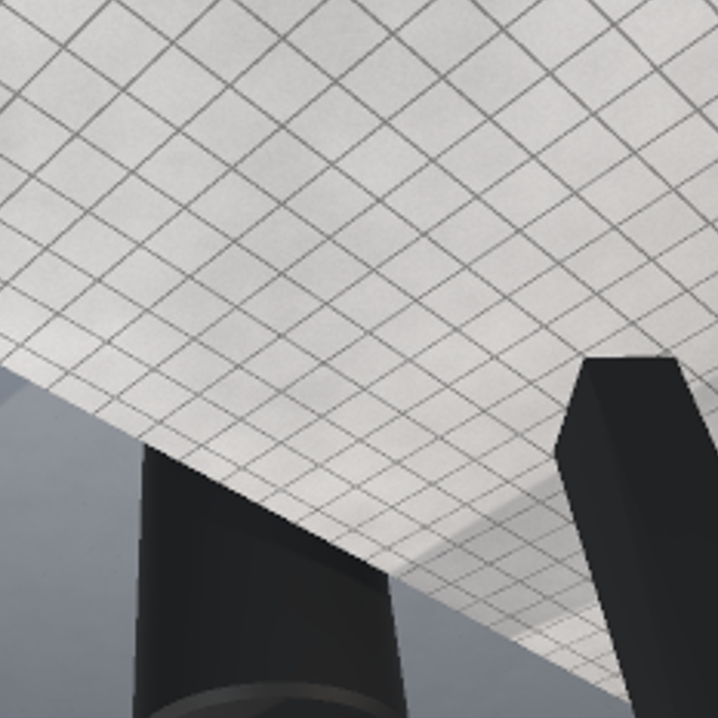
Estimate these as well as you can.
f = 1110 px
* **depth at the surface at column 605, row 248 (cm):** 24.6
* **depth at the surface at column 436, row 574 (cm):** 34.0
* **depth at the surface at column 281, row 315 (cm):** 25.1
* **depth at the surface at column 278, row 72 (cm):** 20.1
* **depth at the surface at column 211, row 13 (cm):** 19.0
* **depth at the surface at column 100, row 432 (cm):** 147.8
